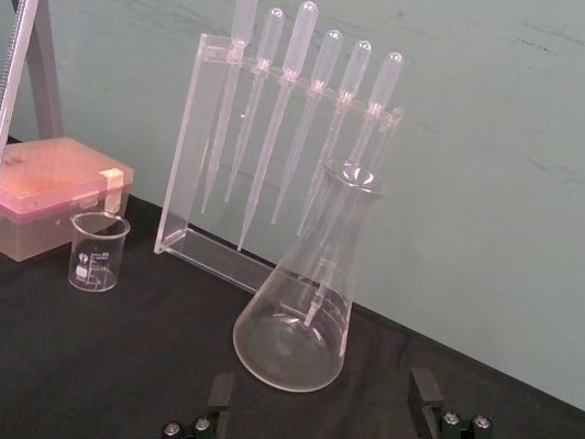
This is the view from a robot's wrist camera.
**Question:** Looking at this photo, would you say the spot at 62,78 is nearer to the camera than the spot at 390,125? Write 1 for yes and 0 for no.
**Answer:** 0

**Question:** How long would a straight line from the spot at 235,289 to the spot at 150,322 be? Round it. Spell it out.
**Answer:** eight centimetres

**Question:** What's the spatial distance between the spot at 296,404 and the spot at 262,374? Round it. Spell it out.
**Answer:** three centimetres

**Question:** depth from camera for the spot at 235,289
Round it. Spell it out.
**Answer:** thirty-eight centimetres

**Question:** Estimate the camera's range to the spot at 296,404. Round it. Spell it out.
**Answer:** twenty-nine centimetres

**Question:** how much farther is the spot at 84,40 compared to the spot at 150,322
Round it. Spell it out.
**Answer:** forty-three centimetres

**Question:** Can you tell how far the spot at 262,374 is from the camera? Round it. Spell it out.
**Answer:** twenty-nine centimetres

